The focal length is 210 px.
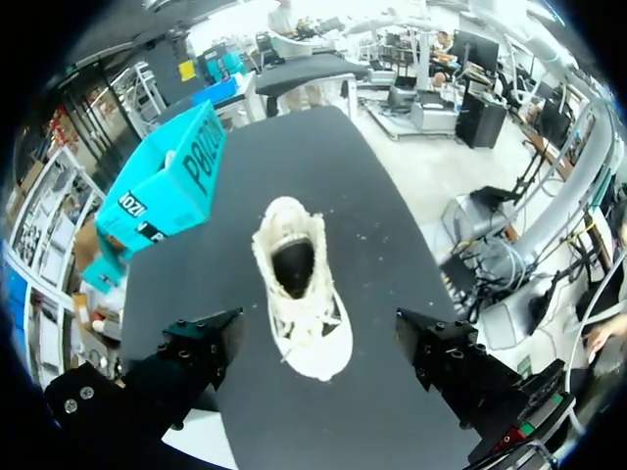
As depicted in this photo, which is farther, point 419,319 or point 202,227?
point 202,227

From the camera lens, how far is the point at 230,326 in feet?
0.279

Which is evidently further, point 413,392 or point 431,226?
point 431,226

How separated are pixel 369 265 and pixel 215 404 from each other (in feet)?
1.085

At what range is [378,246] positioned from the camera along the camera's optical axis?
31.7 centimetres

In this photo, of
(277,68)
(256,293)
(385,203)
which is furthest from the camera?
(277,68)

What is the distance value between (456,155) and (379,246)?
1.817 metres

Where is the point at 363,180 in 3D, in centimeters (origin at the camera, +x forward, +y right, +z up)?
(39.5, 8.8, 12.0)

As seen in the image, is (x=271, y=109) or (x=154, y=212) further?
(x=271, y=109)

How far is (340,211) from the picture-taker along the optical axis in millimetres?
360

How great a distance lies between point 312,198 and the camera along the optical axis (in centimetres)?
38.6

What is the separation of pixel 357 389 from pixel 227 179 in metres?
0.502

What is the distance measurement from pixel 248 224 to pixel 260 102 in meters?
1.225

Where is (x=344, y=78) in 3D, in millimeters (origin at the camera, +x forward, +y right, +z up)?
(971, 150, 985)

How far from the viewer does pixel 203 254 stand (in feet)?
1.170

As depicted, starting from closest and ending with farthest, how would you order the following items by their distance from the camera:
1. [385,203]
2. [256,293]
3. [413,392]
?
[413,392], [256,293], [385,203]

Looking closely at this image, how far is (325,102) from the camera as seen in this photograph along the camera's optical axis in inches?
84.23

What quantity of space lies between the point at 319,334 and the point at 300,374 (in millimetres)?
88

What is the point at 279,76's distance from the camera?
1.036m

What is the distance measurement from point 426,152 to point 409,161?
9.75 inches

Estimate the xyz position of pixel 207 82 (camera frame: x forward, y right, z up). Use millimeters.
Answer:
(1132, -920, 1294)

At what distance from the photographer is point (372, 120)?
1.850 metres

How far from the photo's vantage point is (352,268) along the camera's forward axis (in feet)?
0.996
